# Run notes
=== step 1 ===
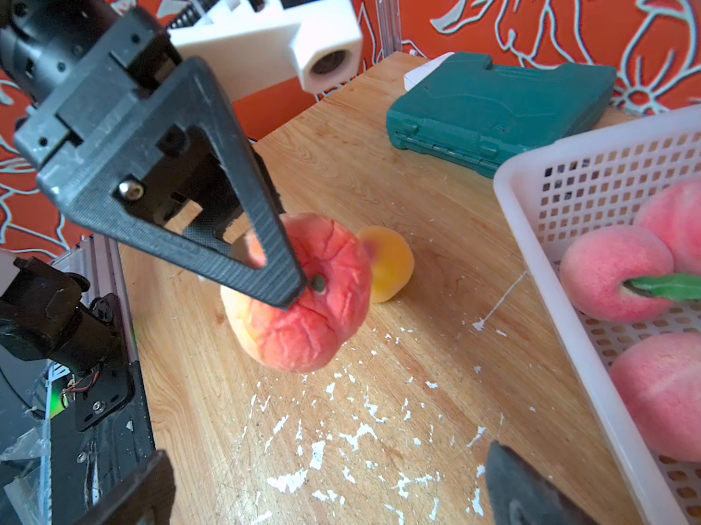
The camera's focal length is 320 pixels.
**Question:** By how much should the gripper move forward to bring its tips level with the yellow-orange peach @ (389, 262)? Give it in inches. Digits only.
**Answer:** 9.2

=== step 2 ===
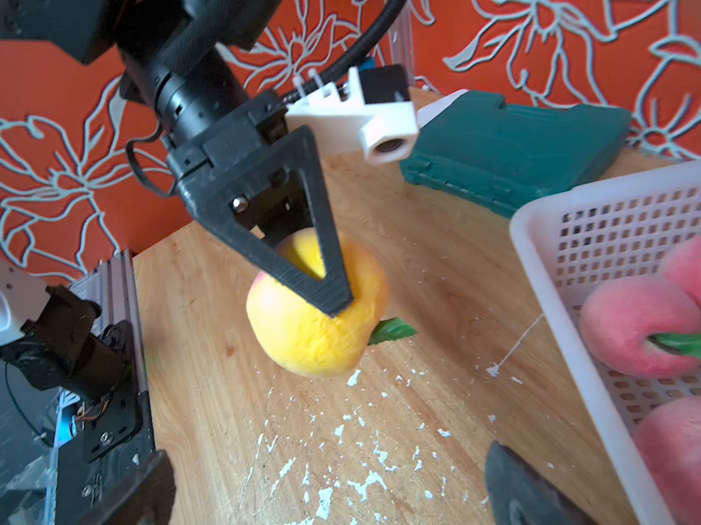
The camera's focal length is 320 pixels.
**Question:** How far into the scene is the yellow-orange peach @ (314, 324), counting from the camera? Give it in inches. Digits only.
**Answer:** 6.3

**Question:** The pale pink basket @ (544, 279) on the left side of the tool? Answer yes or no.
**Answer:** no

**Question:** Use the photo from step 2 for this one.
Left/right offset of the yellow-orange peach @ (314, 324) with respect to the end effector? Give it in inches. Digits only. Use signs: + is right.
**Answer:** -0.4

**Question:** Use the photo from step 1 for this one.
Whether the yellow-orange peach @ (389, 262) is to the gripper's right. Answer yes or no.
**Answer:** yes

